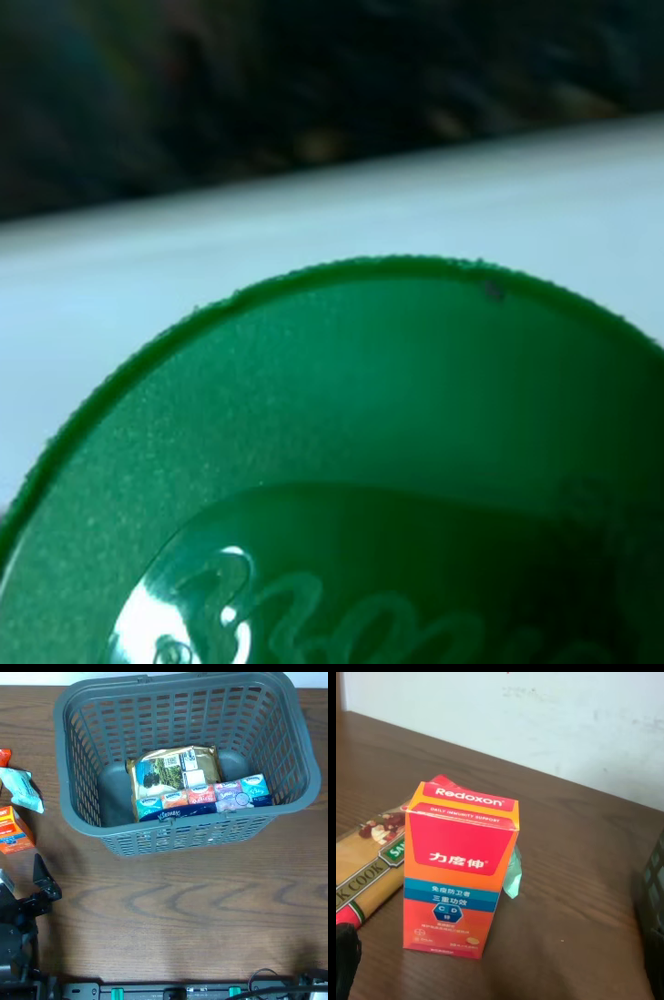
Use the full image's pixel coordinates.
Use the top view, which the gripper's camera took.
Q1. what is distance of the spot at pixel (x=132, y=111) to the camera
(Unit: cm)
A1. That's 49.5 centimeters.

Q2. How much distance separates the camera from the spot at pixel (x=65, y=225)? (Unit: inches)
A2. 20.1 inches, roughly.

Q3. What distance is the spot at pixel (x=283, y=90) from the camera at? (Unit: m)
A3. 0.478 meters.

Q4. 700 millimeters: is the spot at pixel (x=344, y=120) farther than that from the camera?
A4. No.

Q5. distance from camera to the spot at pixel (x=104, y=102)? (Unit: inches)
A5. Around 19.5 inches.

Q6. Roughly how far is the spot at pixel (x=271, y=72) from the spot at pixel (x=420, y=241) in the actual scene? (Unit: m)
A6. roughly 0.174 meters

